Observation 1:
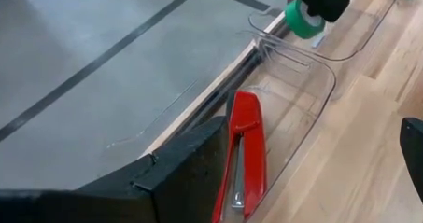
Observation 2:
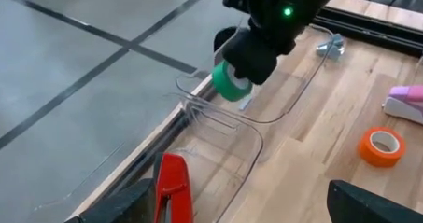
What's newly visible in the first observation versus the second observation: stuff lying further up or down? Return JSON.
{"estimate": "down"}
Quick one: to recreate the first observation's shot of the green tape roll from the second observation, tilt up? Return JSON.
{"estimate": "no"}
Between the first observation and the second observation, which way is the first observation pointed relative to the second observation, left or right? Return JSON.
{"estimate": "left"}
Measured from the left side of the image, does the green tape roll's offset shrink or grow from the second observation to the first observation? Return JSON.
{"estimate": "grow"}
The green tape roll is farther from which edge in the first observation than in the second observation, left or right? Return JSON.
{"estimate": "left"}
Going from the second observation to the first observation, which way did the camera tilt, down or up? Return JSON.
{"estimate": "down"}
